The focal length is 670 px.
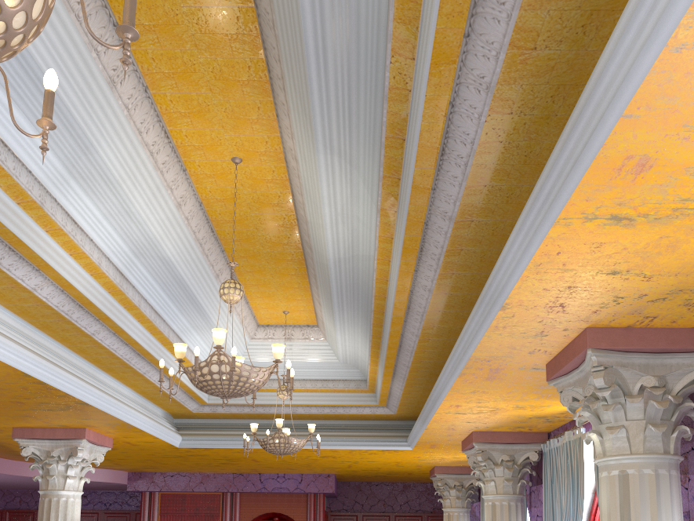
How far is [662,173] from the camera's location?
2898 mm

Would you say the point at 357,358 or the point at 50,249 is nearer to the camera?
the point at 50,249

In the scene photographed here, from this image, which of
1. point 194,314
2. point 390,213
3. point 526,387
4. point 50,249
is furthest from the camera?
point 194,314

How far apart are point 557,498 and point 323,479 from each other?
8255 mm

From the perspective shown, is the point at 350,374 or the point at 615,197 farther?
the point at 350,374

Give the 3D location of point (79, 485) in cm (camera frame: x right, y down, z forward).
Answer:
(-392, 320, 936)

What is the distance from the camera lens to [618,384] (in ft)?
15.7

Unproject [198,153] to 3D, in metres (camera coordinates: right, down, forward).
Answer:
(-1.24, -0.86, 6.08)

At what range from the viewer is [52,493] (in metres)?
9.11

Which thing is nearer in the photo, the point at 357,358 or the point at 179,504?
the point at 357,358

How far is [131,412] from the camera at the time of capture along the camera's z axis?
8.68m

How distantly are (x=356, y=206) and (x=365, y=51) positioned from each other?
6.00ft

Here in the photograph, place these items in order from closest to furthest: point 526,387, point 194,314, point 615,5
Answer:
point 615,5 → point 526,387 → point 194,314

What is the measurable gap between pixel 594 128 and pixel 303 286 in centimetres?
638

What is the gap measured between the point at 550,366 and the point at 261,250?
3.64 meters

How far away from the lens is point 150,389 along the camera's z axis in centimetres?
940

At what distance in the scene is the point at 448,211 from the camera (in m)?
4.48

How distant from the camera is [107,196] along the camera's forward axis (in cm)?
571

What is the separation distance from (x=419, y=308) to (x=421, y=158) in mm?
2345

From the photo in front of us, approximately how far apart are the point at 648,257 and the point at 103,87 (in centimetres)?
360

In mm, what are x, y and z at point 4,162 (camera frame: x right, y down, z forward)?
(-2222, -609, 4687)

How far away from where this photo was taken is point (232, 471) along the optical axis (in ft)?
49.8

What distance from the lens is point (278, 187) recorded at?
656cm
